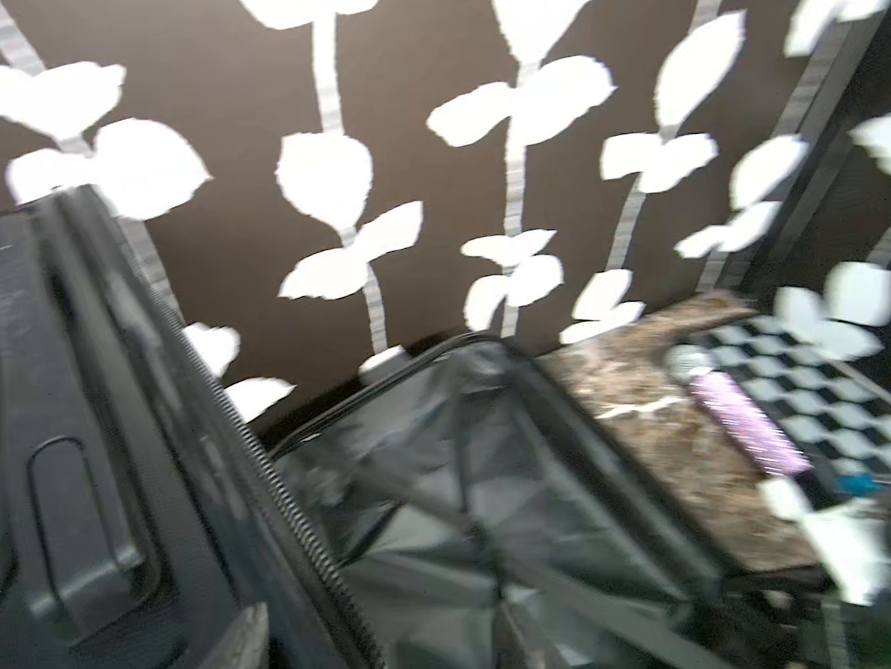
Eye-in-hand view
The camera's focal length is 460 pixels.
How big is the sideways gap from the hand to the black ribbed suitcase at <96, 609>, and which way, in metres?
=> left by 0.070
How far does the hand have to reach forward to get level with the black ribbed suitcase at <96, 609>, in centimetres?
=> 1.3
